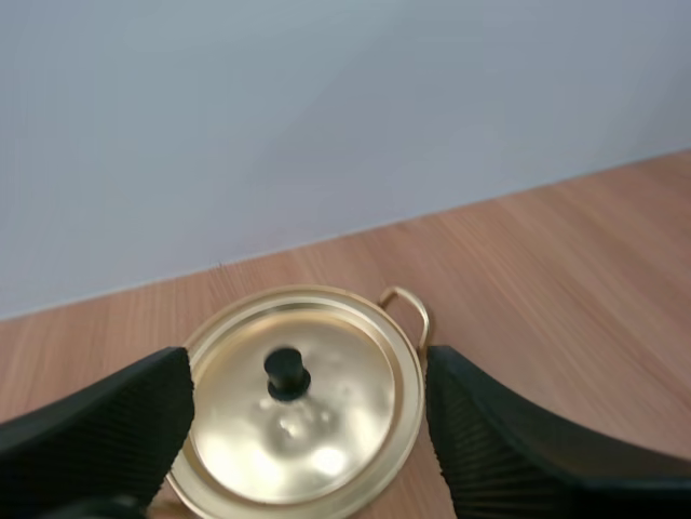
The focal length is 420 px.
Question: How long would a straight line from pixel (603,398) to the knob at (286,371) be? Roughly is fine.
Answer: About 252 mm

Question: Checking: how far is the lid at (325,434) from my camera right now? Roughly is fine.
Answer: About 245 mm

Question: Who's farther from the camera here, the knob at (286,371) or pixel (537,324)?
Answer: Pixel (537,324)

